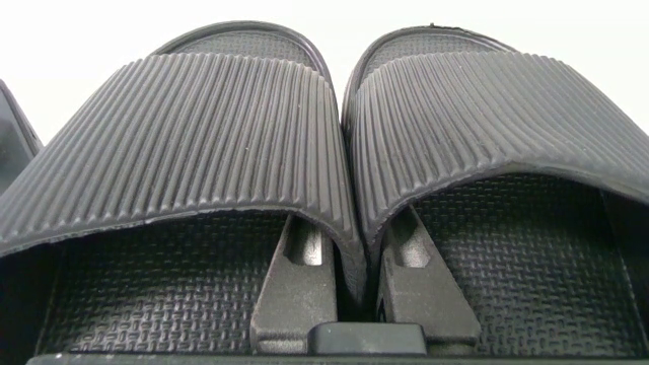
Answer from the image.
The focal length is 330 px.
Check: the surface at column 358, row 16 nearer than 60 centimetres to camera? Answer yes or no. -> Yes
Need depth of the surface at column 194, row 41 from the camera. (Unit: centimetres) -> Roughly 13.8 centimetres
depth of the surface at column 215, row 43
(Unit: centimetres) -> Roughly 13.9 centimetres
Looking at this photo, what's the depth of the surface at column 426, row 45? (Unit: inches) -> Roughly 5.9 inches
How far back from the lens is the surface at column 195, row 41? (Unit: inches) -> Roughly 5.4 inches
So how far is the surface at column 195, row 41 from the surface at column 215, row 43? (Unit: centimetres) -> Roughly 0.8 centimetres
